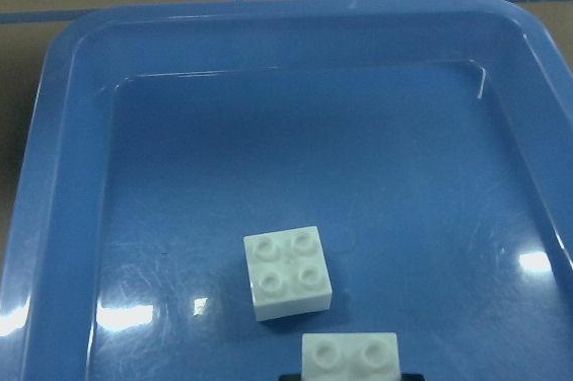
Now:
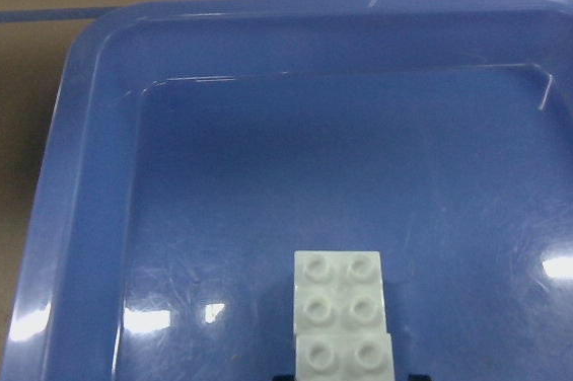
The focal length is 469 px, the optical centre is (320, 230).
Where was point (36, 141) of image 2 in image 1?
[19, 133]
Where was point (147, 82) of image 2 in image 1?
[120, 79]
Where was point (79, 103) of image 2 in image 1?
[57, 98]
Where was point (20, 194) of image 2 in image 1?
[6, 180]
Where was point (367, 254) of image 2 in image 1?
[307, 230]
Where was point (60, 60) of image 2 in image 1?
[40, 59]
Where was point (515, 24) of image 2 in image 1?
[451, 24]
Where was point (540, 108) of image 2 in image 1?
[478, 97]
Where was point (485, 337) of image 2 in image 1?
[414, 297]
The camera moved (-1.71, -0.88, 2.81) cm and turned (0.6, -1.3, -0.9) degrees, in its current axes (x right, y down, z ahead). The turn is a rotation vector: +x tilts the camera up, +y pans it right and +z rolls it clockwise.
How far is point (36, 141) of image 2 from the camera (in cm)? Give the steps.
In image 1: (19, 133)
Lens distortion: small
With the camera's turn undone = (19, 133) rotated by (-0.6, 1.3, 0.9) degrees = (36, 135)
Parallax in y = 135 - 141 = -6 px, too small to triangulate
Depth ≈ 22.2 cm
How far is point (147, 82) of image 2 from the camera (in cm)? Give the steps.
In image 1: (120, 79)
Lens distortion: small
With the camera's turn undone = (120, 79) rotated by (-0.6, 1.3, 0.9) degrees = (135, 83)
Parallax in x = 135 - 147 = -12 px
Pixels from centre = 135 - 320 = -185 px
Depth = (focal length · move right - pixels from centre · move ahead) / parallax = (469 · (-1.71) - (-185) · 2.81) / (-12) = (-801.99 - (-519.85)) / (-12) = -282.14 / (-12) = 23.5 cm
